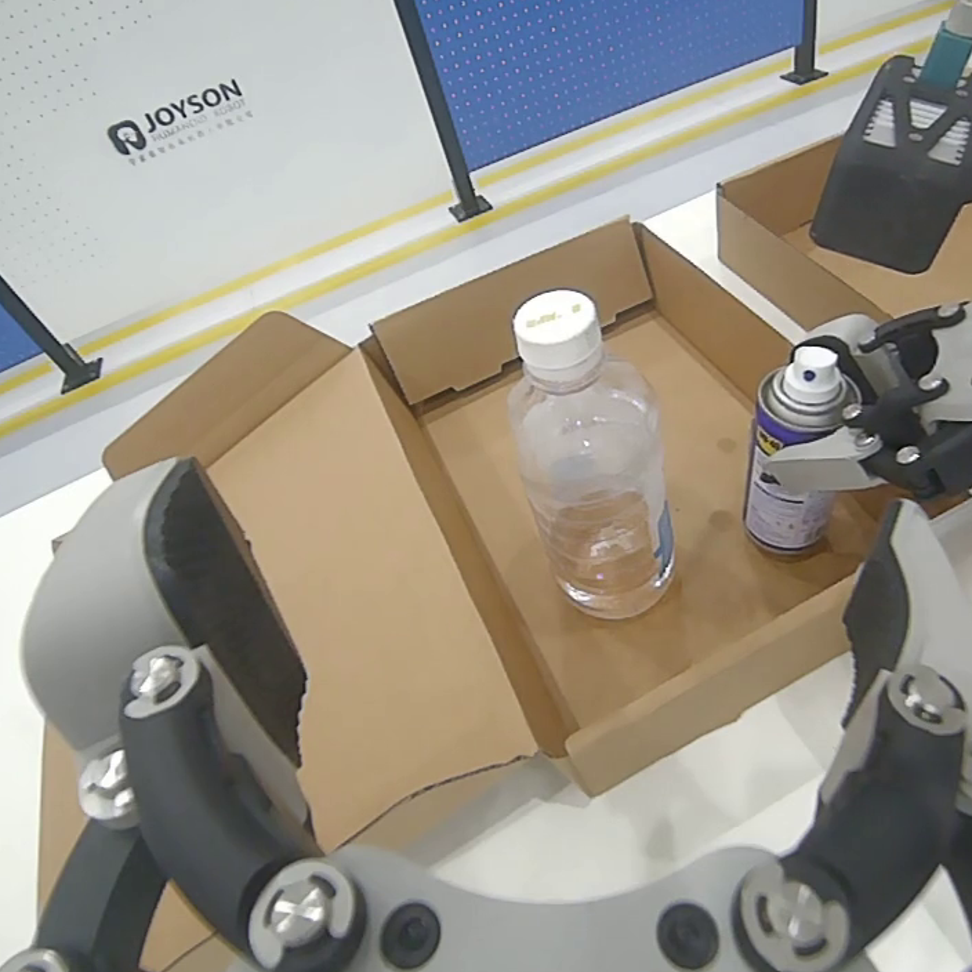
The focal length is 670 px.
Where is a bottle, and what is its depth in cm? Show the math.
Location: (583, 412)
Endpoints: (519, 467), (660, 441)
Apparent span = √((660 − 519)² + (467 − 441)²) = 143 px
Actual span ≈ 5.8 cm
Depth = focal length × actual span ÷ apparent span = 670 × 5.8 ÷ 143 = 27.2 cm
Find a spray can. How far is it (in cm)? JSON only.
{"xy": [804, 396], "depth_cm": 27.8}
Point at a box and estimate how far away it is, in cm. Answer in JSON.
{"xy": [369, 478], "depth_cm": 37.4}
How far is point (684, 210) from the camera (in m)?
0.594
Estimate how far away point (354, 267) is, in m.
2.282
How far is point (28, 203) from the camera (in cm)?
191.2
